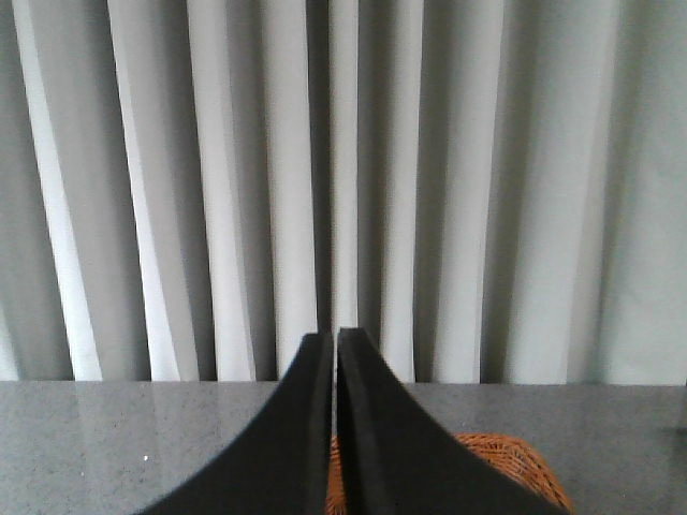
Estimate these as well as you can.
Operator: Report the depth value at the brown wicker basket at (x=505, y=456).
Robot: 0.534 metres
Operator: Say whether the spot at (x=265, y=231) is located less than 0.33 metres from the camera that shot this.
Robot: No
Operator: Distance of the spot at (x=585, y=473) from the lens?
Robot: 0.594 metres
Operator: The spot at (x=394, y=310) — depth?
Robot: 0.737 metres
